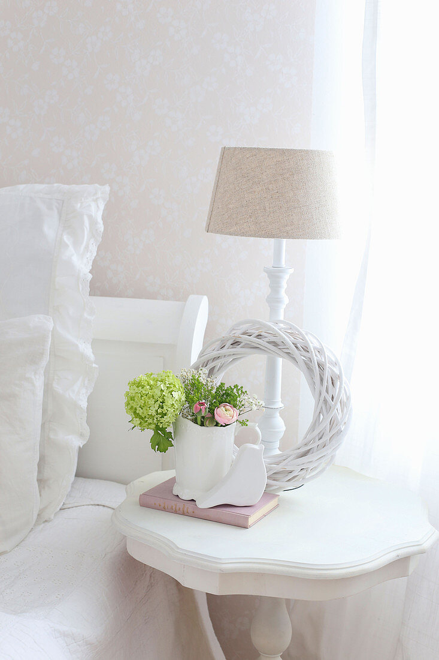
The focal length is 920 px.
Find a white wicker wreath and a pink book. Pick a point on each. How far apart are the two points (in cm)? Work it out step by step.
White wicker wreath: pixel (318, 384), depth ~ 145.1 cm
Pink book: pixel (214, 513), depth ~ 143.1 cm
Offset in the image plane ~ 25.8 cm
Depth offset = 145.1 - 143.1 = 2.0 cm
Distance = sqrt(offset in the image plane**2 + depth offset**2) = sqrt(25.8**2 + 2.0**2) = 25.9 cm
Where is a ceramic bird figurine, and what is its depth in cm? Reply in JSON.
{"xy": [239, 480], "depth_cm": 142.4}
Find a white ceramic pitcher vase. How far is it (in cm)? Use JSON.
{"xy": [201, 456], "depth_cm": 143.4}
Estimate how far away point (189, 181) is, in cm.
188.3
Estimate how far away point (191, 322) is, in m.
1.769
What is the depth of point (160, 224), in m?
1.919
